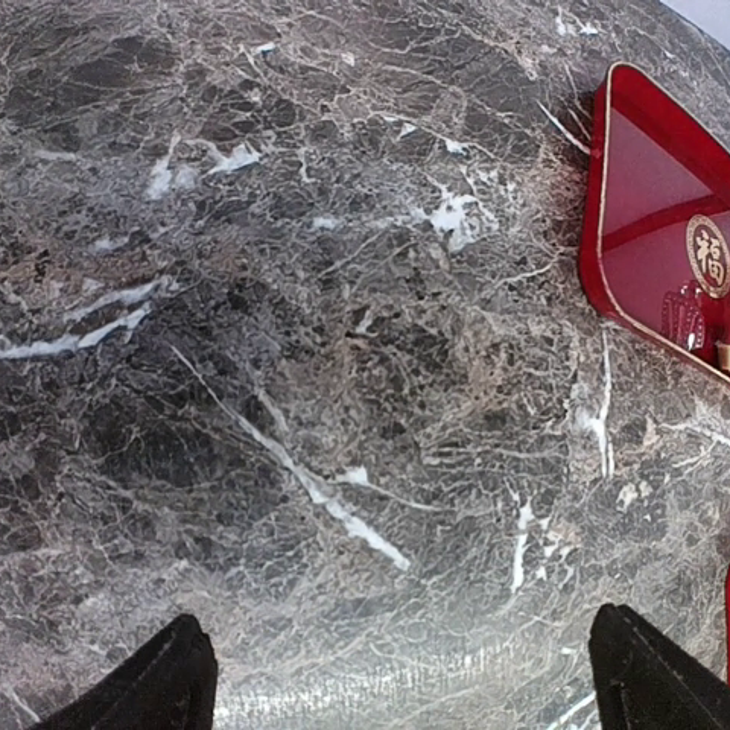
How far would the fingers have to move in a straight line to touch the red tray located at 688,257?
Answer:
282 mm
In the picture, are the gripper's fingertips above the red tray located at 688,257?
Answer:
no
